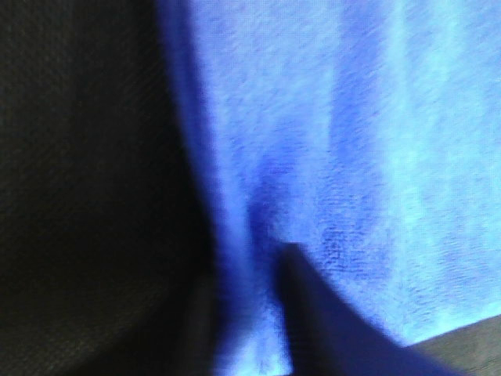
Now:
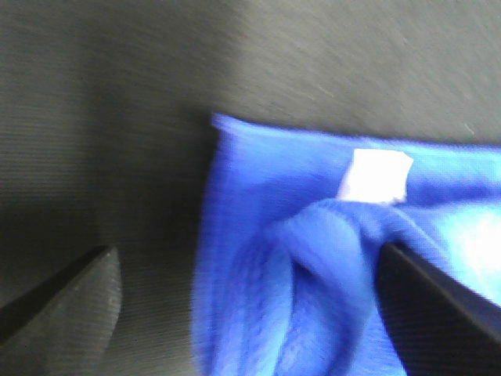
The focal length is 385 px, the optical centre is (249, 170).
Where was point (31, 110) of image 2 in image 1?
out of view
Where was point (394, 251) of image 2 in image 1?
on the gripper
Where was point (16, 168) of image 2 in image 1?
out of view
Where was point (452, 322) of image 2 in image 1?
on the gripper
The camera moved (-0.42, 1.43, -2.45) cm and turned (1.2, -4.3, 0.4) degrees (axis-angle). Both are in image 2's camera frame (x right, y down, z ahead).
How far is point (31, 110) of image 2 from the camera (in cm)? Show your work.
Same point in image 1: out of view, so can't triangulate
Estimated depth ≈ 11.0 cm
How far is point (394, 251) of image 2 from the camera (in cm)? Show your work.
Same point in image 1: it moves with the camera, so can't triangulate
Estimated depth ≈ 11.1 cm
